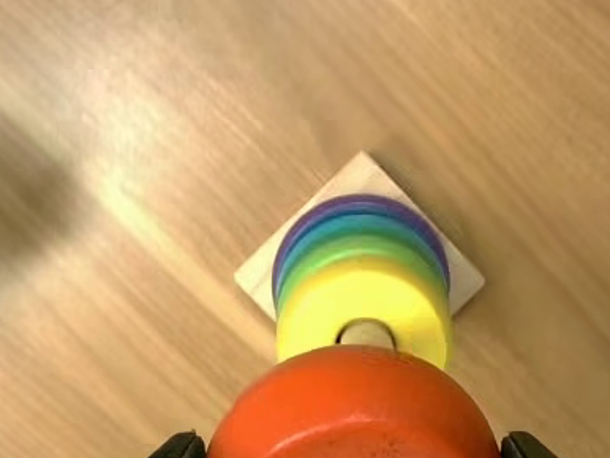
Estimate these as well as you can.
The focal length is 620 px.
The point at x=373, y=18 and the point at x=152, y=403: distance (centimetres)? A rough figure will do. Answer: Approximately 22 cm.
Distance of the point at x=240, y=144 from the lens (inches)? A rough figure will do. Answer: Depth: 12 in.
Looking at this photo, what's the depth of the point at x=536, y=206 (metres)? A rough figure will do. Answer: It's roughly 0.29 m from the lens.
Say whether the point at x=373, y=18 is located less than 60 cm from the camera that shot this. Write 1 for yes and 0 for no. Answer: 1
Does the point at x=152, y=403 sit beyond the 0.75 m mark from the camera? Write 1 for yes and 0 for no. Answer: 0
